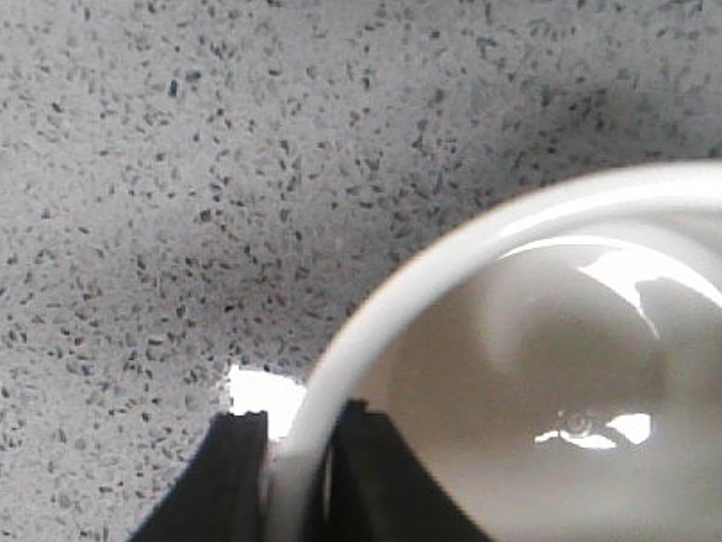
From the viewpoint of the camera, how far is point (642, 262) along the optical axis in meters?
0.175

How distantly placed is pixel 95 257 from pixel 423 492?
0.123 m

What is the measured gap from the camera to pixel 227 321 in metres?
0.192

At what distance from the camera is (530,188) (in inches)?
7.18

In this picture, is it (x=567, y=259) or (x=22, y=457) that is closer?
(x=567, y=259)

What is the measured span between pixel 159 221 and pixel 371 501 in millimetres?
116

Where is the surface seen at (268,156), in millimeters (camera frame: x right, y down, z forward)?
(-20, -25, 188)

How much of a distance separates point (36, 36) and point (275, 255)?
2.88 inches

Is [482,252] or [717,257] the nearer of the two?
[482,252]

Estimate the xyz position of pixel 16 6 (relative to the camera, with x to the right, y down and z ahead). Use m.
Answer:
(-0.077, -0.059, 0.192)

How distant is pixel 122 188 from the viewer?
0.193 meters

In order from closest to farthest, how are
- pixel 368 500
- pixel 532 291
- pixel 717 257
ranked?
pixel 368 500 < pixel 717 257 < pixel 532 291

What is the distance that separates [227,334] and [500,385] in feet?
0.196

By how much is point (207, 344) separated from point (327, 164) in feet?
0.158

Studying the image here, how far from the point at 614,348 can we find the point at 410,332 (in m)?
0.041

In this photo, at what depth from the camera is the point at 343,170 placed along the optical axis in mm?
186

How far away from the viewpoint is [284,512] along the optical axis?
10.5cm

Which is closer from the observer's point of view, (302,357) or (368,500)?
(368,500)

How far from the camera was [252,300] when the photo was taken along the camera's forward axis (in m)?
0.191

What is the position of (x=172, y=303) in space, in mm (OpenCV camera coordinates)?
(-42, 7, 193)

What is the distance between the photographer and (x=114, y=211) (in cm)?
19.3

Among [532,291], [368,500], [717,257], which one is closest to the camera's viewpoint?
[368,500]

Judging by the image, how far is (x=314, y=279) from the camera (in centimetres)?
18.9
